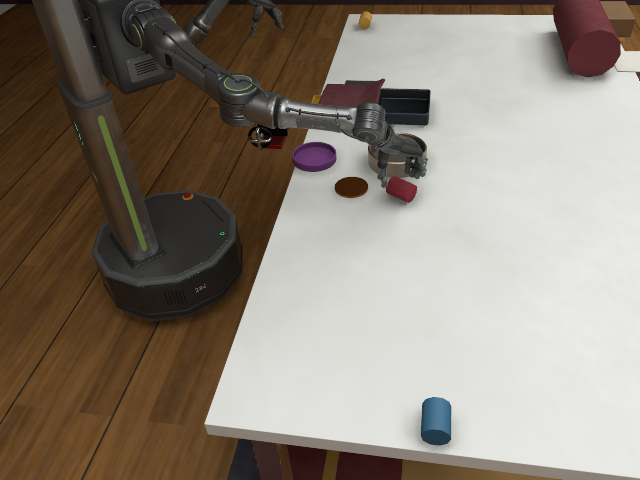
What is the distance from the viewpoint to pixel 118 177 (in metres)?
2.02

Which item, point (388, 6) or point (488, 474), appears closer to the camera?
point (488, 474)

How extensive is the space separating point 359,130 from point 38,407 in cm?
157.5

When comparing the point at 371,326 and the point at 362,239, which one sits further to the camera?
the point at 362,239

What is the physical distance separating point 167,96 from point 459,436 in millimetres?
3313

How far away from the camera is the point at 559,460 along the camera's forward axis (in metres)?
1.08

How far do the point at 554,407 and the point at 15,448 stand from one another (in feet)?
5.74

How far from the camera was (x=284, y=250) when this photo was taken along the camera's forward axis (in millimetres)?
1560

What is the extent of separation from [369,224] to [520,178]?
49.0cm

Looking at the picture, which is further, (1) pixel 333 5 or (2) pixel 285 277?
(1) pixel 333 5

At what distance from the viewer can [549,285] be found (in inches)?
55.48

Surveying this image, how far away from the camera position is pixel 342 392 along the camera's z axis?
121.8 centimetres

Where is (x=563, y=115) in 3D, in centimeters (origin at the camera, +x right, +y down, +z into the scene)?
(82.2, -42.0, 199.2)

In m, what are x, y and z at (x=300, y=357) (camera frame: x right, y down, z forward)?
(-0.043, 0.257, 1.292)

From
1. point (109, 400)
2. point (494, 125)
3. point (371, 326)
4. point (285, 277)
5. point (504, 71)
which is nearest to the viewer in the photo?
point (371, 326)

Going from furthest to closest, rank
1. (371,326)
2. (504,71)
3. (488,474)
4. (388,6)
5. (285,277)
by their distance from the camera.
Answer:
(388,6), (504,71), (488,474), (285,277), (371,326)

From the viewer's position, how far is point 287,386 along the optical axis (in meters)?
1.24

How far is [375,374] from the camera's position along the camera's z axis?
1.25 meters

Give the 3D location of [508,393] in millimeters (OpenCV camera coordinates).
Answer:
(381, 310, 1193)

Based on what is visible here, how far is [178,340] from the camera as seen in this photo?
231.0cm

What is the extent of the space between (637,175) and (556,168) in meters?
0.22

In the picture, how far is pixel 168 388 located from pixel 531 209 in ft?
4.57

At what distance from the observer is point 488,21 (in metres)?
2.64
